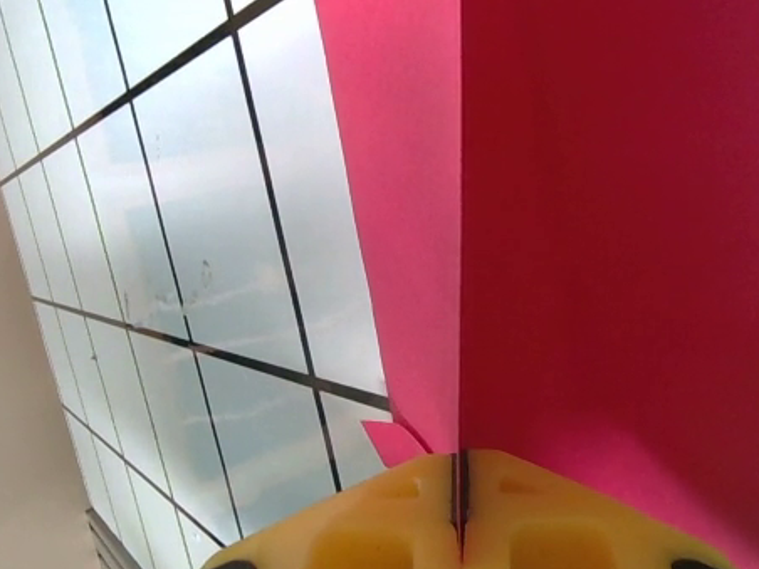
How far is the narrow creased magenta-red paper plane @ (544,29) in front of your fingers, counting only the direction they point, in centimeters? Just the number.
3.4

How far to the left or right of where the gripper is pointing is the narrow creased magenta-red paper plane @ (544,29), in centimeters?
right 1.2

